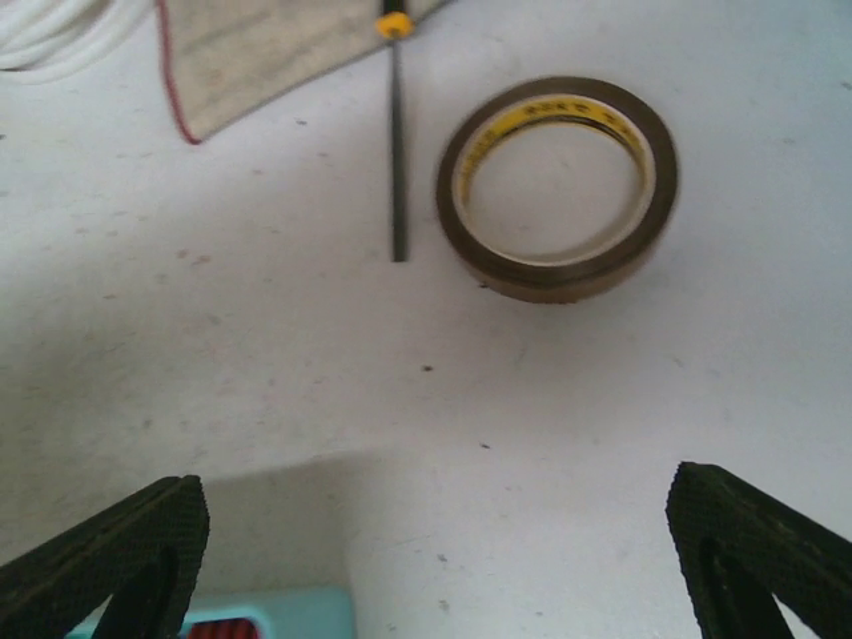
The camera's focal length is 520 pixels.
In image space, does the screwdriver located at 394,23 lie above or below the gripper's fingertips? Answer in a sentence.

The screwdriver located at 394,23 appears above the gripper's fingertips in the frame.

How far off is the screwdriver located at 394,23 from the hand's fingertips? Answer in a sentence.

The separation between the fingertips and the screwdriver located at 394,23 measures 9.2 in.

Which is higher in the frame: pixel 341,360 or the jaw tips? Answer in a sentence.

Pixel 341,360 is higher in the frame.

